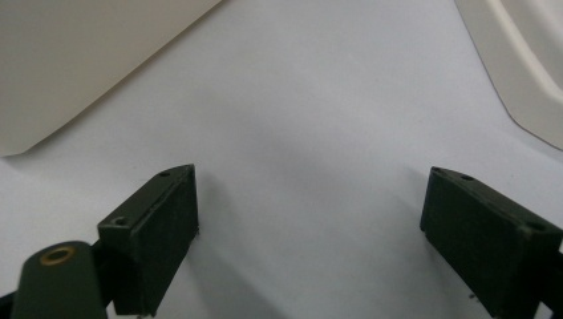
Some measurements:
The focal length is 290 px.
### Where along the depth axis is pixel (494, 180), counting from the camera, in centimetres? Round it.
11 centimetres.

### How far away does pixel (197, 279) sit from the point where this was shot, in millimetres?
99 millimetres.

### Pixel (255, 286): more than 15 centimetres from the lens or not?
No.

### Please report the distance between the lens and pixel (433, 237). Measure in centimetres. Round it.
9 centimetres.

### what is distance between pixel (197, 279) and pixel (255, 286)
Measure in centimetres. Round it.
2 centimetres.

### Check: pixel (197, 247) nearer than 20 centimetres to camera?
Yes.

